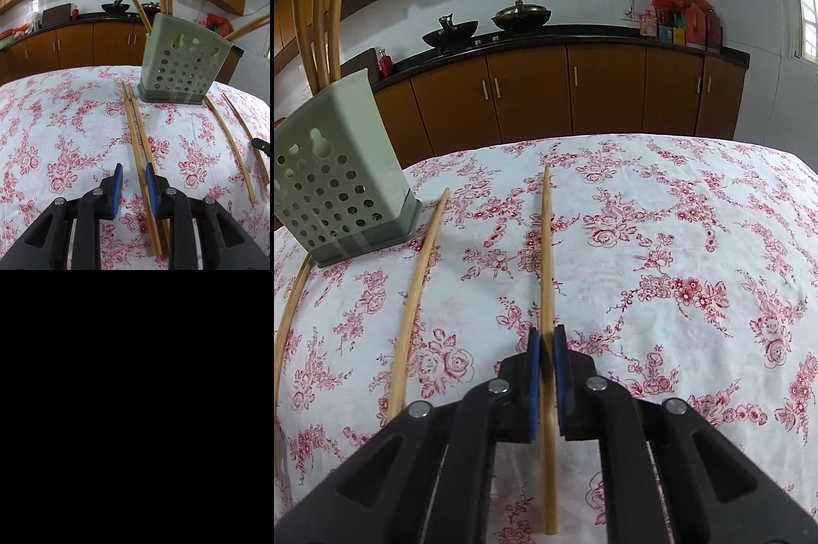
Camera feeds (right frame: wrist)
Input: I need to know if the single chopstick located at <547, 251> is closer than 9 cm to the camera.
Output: No
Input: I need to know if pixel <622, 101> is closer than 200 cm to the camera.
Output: Yes
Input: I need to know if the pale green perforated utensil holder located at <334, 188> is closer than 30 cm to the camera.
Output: Yes
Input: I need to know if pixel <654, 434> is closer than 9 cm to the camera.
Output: Yes
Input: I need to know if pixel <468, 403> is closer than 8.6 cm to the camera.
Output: Yes
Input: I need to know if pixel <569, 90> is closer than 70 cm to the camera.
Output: No
